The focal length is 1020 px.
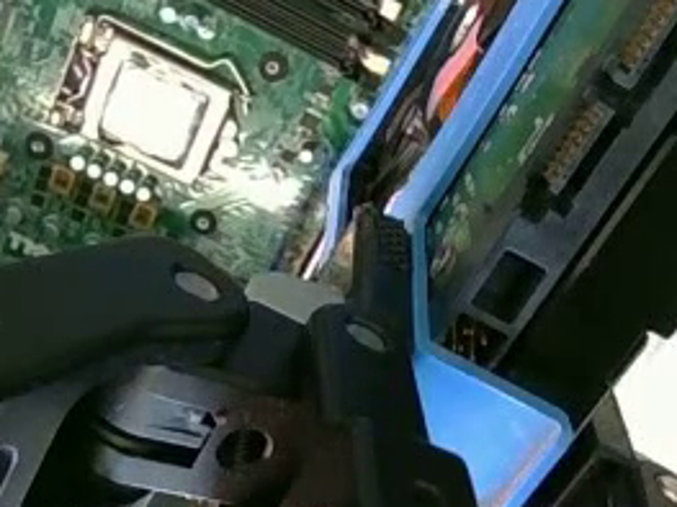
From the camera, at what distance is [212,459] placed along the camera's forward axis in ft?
0.349

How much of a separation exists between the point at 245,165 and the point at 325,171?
34mm

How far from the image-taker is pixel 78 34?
42.5cm

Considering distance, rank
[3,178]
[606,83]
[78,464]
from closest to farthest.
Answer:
[78,464], [606,83], [3,178]

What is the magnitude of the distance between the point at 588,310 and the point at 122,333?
0.066 m

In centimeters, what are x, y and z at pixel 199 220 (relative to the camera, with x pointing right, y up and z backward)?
(-6.0, 1.4, -45.3)

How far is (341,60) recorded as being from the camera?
41.3cm

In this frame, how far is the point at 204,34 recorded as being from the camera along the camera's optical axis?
42.2cm

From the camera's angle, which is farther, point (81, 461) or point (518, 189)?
point (518, 189)

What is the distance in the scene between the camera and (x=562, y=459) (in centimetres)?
13.4

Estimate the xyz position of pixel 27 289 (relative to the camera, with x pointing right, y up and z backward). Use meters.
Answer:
(-0.029, -0.003, -0.096)

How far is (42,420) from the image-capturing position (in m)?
0.092

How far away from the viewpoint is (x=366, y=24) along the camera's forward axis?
0.405m

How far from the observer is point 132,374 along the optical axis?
0.100m

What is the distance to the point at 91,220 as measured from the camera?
1.500ft

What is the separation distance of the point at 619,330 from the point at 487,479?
27mm

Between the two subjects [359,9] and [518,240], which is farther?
[359,9]

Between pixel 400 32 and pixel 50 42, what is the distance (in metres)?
0.141

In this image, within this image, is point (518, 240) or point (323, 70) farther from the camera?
point (323, 70)

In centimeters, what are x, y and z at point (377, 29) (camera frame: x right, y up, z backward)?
(1.5, 8.4, -40.3)

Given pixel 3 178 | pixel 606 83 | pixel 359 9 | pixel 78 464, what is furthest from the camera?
pixel 3 178

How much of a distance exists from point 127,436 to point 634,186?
0.070 m

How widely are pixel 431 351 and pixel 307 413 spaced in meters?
0.031
